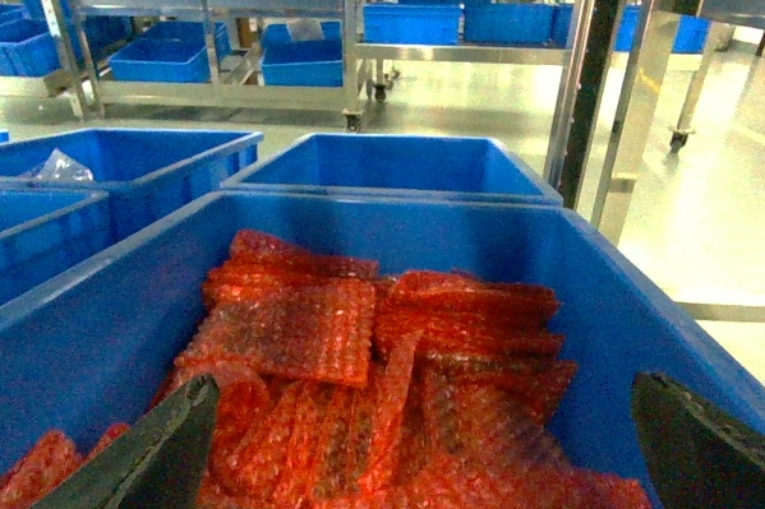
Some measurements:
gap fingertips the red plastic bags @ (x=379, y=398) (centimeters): 23.1
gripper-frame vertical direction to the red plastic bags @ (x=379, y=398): down
